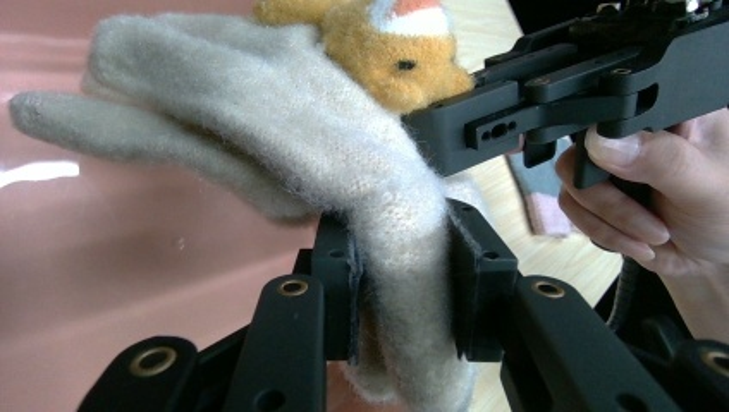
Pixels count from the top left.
How far is the surface at (86, 50) located from the surface at (131, 308)?
Approximately 5.7 in.
what depth is the surface at (410, 114) at
Approximately 4.8 in.
In this picture, how far from the camera is the surface at (131, 308)?
Approximately 7.3 in.
How far is the surface at (117, 275) to the surface at (284, 316)?
Approximately 6.6 in.
